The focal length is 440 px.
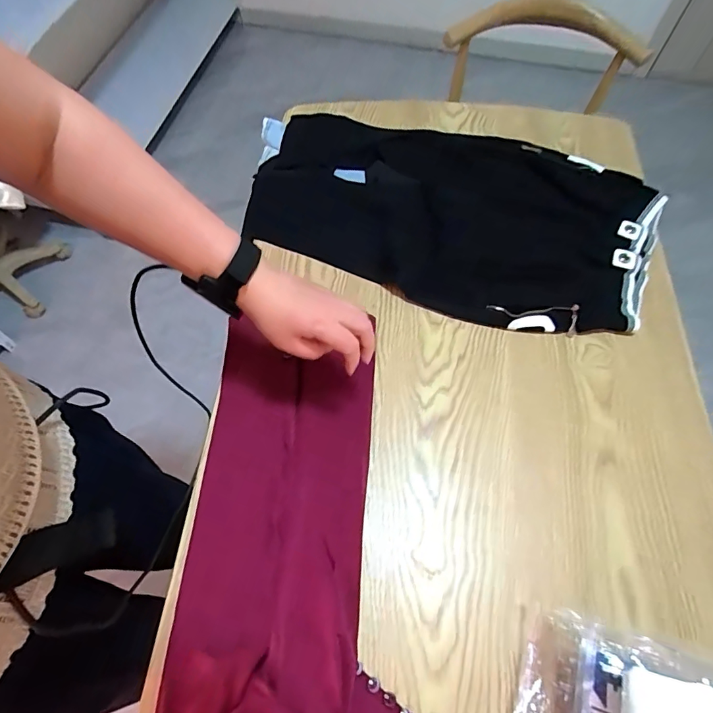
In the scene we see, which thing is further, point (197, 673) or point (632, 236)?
point (632, 236)

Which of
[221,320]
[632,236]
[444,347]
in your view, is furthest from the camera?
[221,320]

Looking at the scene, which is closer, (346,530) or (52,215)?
(346,530)

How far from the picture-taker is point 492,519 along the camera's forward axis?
47.4cm

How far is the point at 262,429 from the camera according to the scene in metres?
0.521

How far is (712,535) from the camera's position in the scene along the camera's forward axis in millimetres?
478

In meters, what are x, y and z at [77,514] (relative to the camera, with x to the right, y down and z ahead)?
(-0.238, 0.135, 0.357)

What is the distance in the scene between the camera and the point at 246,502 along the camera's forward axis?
0.482m

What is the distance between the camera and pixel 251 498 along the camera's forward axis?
48.5 cm

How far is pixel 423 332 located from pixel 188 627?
0.429 metres

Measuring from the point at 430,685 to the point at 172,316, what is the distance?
131.6 cm

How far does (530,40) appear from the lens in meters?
2.047

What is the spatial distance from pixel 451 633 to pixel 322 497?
0.607 feet

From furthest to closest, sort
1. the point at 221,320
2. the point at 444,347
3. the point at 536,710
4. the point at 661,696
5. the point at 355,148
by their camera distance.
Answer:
the point at 221,320
the point at 355,148
the point at 444,347
the point at 536,710
the point at 661,696

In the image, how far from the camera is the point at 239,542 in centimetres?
46.1

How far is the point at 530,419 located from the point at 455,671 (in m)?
0.268

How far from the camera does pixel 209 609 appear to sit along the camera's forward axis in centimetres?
42.2

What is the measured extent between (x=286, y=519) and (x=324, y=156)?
0.562 m

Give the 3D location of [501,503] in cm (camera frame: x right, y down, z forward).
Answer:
(15.8, 16.2, 48.1)

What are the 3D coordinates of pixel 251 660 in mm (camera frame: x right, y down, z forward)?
(-100, 288, 398)

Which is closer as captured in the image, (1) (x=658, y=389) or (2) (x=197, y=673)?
(2) (x=197, y=673)

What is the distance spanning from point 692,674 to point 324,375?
41.6cm

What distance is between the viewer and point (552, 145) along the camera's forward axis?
82.0 centimetres
